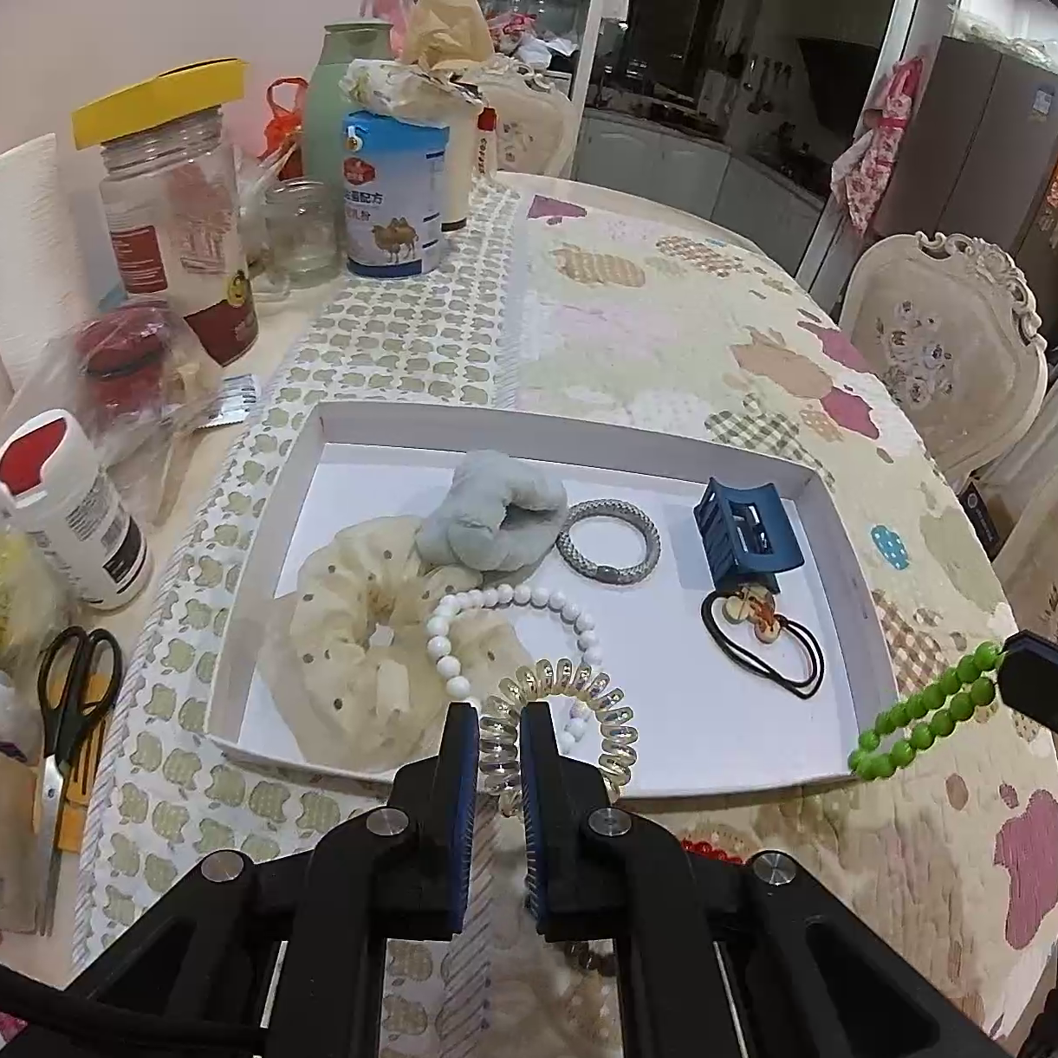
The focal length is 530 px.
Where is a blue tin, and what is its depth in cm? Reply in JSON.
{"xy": [397, 200], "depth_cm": 38.9}
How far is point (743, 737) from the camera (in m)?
0.24
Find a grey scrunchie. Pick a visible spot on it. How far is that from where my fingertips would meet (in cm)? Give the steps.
Where the fingertips would meet: pixel (500, 721), depth ≈ 13.1 cm
Grey scrunchie: pixel (491, 519), depth ≈ 22.9 cm
Forward = object depth - fingertip depth = 22.9 - 13.1 = 9.8 cm
Right of the fingertips ≈ -0.4 cm
Down from the fingertips ≈ -6.2 cm
Straight-line distance = √(forward² + right² + down²) = √(9.8² + (-0.4)² + (-6.2)²) = 11.6 cm
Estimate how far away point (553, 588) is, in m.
0.28
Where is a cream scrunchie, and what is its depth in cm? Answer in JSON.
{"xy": [362, 641], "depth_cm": 21.8}
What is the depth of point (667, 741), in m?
0.24
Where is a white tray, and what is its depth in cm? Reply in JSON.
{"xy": [838, 538], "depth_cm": 29.5}
